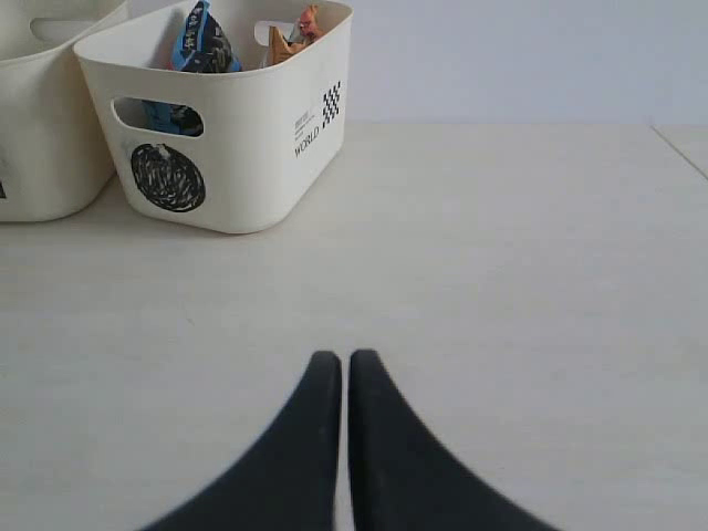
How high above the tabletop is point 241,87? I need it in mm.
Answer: 135 mm
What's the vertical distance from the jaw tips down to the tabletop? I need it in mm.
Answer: 173 mm
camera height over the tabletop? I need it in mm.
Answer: 268 mm
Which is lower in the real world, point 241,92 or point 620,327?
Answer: point 620,327
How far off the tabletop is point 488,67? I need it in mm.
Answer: 67 mm
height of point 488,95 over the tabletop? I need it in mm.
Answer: 35 mm
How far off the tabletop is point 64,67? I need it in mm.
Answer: 129 mm
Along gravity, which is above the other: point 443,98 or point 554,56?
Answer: point 554,56
